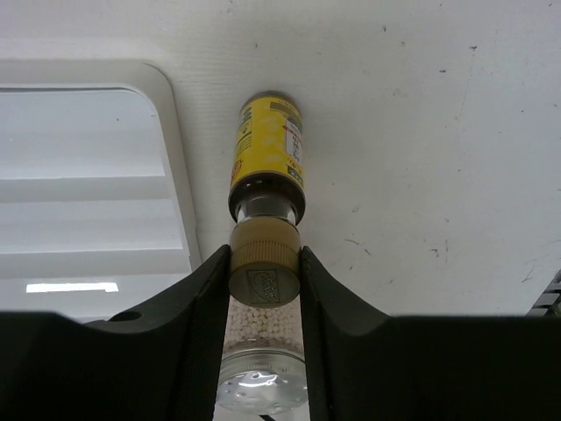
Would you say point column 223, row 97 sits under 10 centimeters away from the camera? no
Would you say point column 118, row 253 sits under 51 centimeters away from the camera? yes
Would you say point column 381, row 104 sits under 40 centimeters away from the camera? yes
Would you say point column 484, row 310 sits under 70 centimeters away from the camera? yes
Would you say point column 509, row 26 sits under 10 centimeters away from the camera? no
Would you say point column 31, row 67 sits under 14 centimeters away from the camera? no
